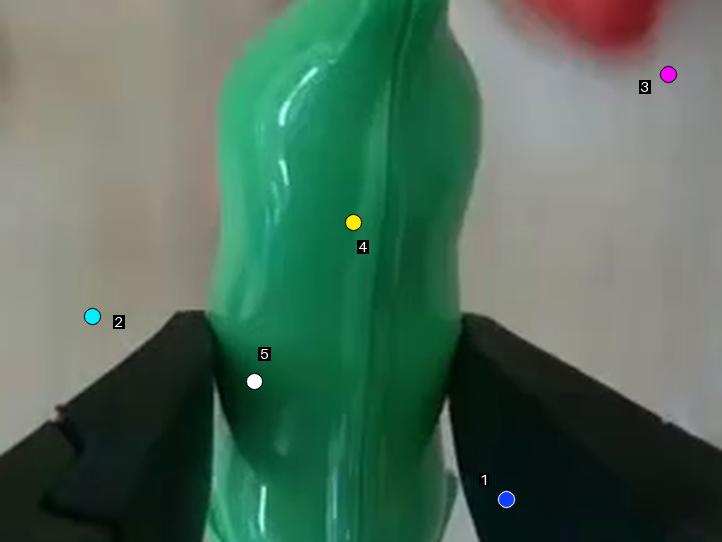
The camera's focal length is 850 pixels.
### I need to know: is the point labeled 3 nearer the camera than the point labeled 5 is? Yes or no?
No

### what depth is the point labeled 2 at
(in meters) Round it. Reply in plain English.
Around 0.19 m.

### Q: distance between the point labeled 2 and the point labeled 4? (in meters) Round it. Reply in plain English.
Roughly 0.12 m in a straight line.

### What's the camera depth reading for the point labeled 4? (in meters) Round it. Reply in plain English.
Its depth is about 0.10 m.

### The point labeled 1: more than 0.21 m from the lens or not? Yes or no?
No

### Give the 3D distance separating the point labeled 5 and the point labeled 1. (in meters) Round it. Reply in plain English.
About 0.03 m.

